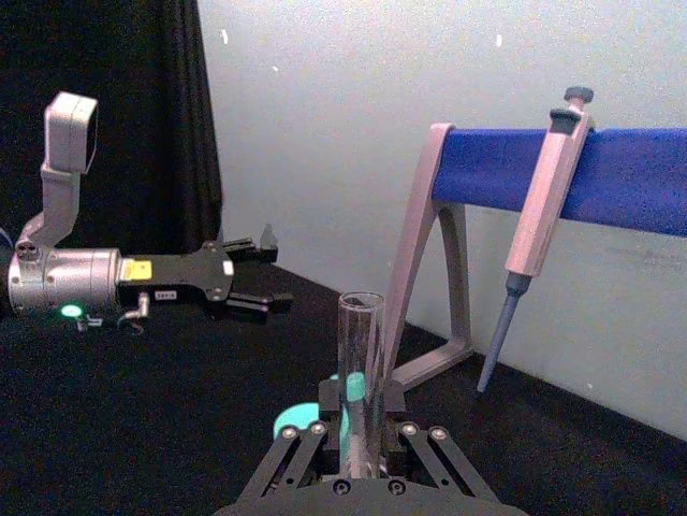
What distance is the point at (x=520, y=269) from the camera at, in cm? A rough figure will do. Estimated at 30 centimetres.
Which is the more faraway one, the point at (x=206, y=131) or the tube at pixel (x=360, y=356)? The farther one is the point at (x=206, y=131).
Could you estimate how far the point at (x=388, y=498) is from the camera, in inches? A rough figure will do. About 4 inches from the camera.
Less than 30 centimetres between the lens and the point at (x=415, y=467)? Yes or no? yes
